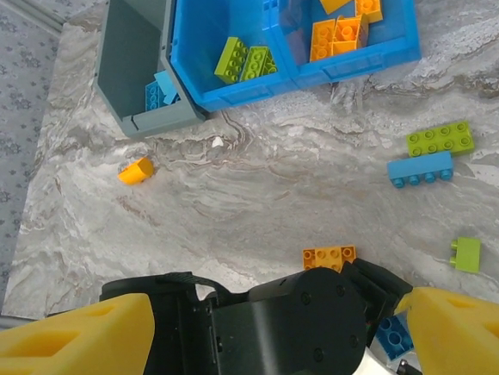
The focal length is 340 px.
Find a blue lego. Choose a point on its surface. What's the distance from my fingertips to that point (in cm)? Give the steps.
Where the fingertips would meet: at (280, 306), depth: about 9.3 cm
Blue lego: at (420, 170), depth: about 35.0 cm
Forward = object depth - fingertip depth = 35.0 - 9.3 = 25.7 cm
Right of the fingertips: about 14.9 cm
Down from the fingertips: about -4.4 cm
Total distance = sqrt(forward^2 + right^2 + down^2) = sqrt(25.7^2 + 14.9^2 + (-4.4)^2) = 30.0 cm
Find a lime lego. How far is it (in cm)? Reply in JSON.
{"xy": [439, 137], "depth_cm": 36.0}
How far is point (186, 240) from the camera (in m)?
0.509
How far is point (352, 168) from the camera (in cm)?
41.7
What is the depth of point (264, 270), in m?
0.438
